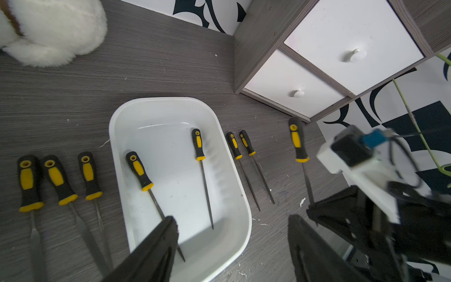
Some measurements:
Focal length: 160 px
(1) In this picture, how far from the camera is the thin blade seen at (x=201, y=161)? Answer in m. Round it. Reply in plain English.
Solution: Close to 0.31 m.
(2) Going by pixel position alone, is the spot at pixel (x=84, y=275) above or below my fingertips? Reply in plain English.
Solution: In the photo, the spot at pixel (x=84, y=275) is below the fingertips.
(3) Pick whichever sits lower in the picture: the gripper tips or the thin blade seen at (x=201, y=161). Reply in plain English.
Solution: In the picture, the gripper tips appear lower than the thin blade seen at (x=201, y=161).
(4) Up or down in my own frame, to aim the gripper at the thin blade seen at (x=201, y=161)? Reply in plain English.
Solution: Move the gripper down.
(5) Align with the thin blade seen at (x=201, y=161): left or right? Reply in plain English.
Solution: For the thin blade seen at (x=201, y=161), it's left.
